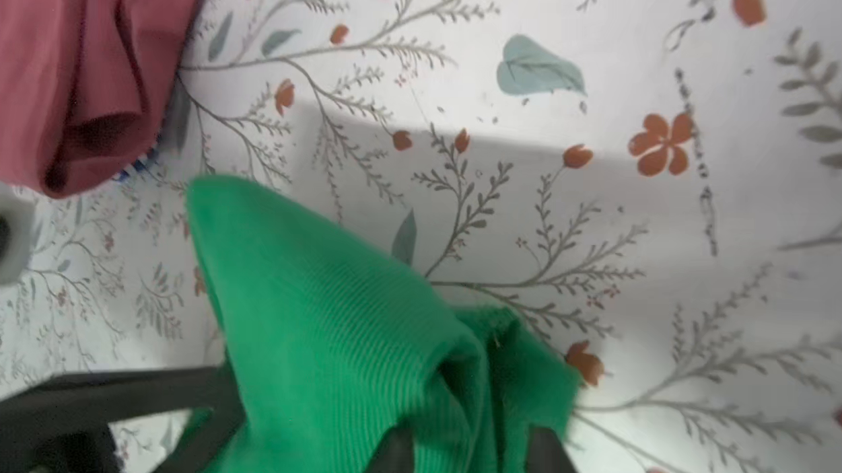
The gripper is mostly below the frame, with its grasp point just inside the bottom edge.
Tell me which way, left or right, the TCP should go for the green cloth near (x=351, y=351).
(A) right (B) left
-> (B) left
Is the green cloth near (x=351, y=351) still farther away than 32 millimetres along the line the tool tip is pointing?
(A) No (B) Yes
-> (A) No
In the wrist camera, up or down from the end effector centerline, how far is the green cloth near (x=351, y=351)? [mm] A rough figure will do.
-> Up 8 millimetres.
